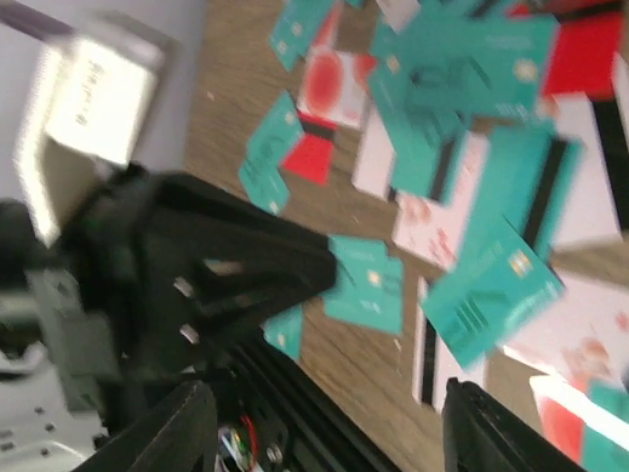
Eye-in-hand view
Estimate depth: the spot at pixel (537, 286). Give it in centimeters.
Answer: Approx. 25.6 centimeters.
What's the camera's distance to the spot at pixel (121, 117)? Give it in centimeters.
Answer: Approx. 14.9 centimeters.
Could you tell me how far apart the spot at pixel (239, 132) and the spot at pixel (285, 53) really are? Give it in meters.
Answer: Approx. 0.105 meters.
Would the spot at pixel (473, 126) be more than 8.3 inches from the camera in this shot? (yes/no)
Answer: Yes.
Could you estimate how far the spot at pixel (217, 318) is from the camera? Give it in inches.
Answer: Approx. 7.8 inches.
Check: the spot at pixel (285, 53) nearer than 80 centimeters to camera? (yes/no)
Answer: Yes.
